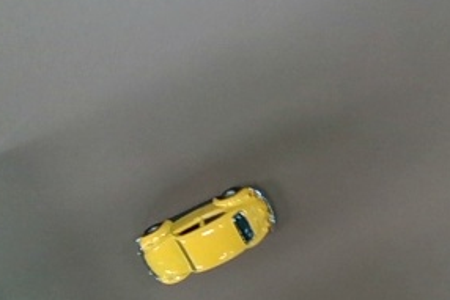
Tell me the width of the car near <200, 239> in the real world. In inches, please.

1.9 in.

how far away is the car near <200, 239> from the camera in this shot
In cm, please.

45.0 cm.

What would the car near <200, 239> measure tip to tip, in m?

0.105 m.

